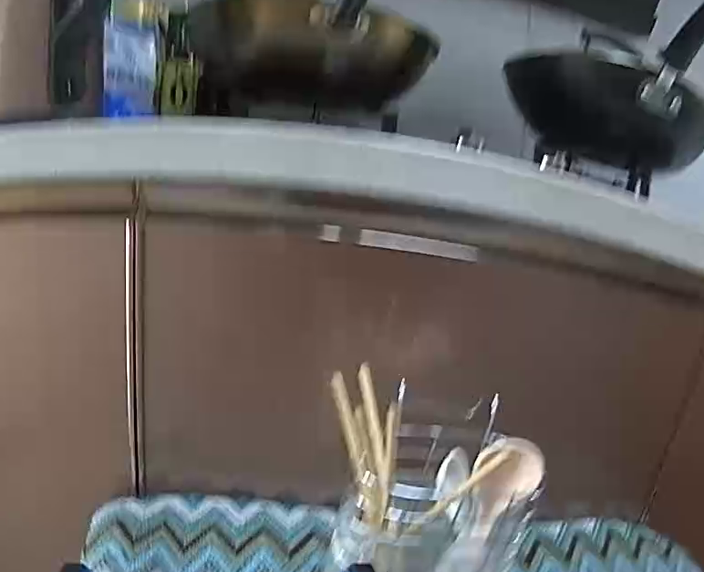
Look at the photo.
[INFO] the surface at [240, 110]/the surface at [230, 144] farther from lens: The surface at [240, 110]
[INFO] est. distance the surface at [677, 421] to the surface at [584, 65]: 41.6 centimetres
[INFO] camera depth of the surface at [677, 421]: 52.8 centimetres
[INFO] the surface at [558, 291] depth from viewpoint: 47.9 centimetres
